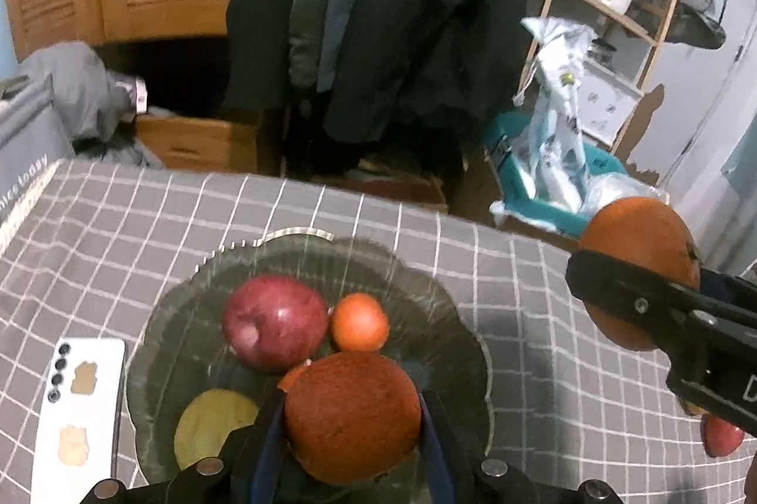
Operator: Turning the picture a quarter turn counterclockwise, is the white phone then above or below the red apple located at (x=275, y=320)?
Robot: below
Operator: In image coordinates where y increases downward, which object has the bigger y value: the white phone or the red apple?
Robot: the white phone
Operator: To pan the camera from the white phone toward the red apple, which way should it not turn, left or right?
Robot: left
